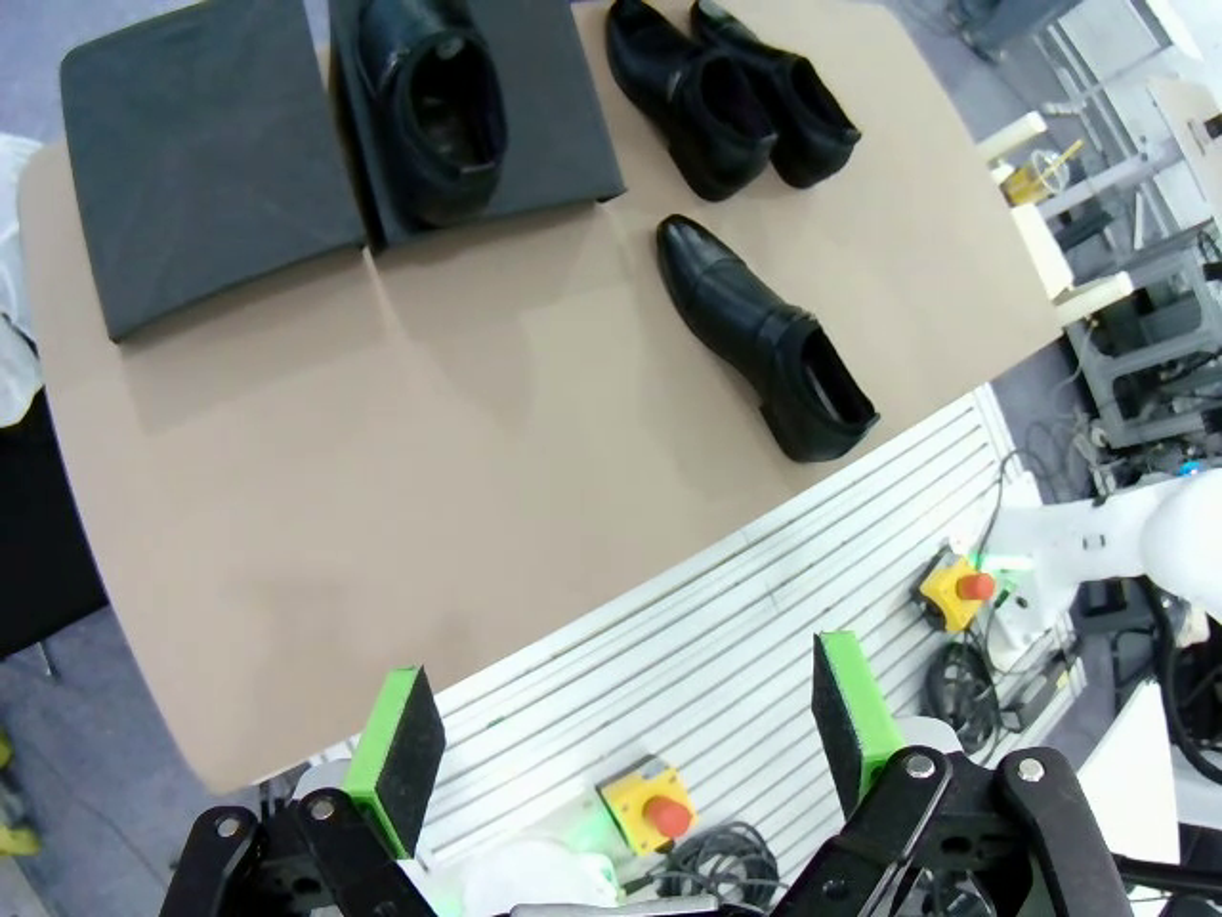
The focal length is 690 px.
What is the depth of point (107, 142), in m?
0.379
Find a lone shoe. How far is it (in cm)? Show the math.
Position in the image: (764, 335)
Edges: (671, 217), (848, 449)
Size in the image = sqrt((848 - 671)^2 + (449 - 217)^2) = 292 px
True size: about 27.0 cm
Distance = focal length * true size / size in the image = 690 * 27.0 / 292 = 63.8 cm
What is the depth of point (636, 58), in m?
0.635
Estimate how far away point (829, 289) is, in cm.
71.6
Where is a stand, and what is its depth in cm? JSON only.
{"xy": [201, 161], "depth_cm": 41.6}
